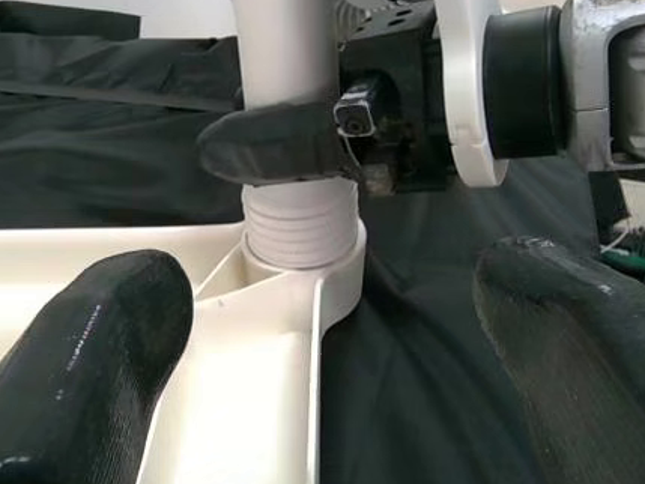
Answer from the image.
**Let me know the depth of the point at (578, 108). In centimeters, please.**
17.9

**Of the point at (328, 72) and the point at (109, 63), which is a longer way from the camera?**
point at (109, 63)

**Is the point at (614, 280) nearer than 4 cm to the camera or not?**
No

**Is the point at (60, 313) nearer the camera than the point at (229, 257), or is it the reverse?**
point at (60, 313)

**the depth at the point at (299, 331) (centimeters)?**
24.5

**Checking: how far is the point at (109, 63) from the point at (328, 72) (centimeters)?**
30.1

